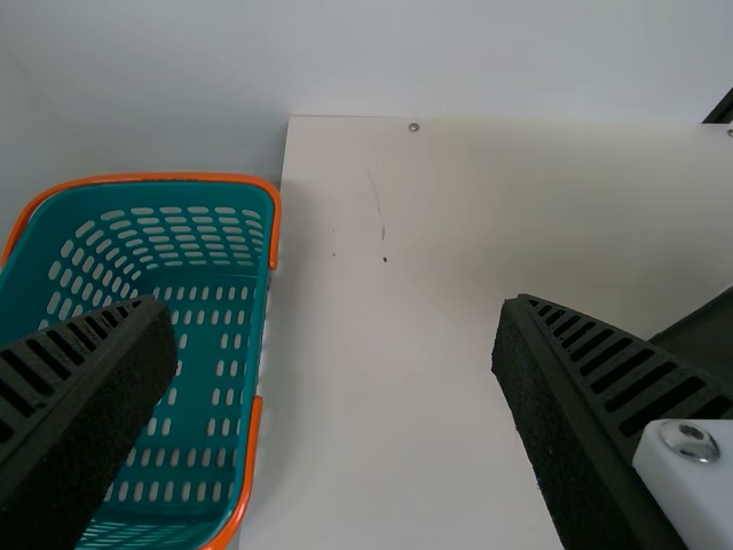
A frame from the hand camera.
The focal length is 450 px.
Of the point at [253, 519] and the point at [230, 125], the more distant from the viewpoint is the point at [230, 125].
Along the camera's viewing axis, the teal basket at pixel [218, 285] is twenty-five inches out.
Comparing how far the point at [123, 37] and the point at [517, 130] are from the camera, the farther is the point at [517, 130].
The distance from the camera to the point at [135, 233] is twenty-two inches.
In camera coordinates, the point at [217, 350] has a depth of twenty-three inches.
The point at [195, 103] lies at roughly twenty-three inches from the camera.
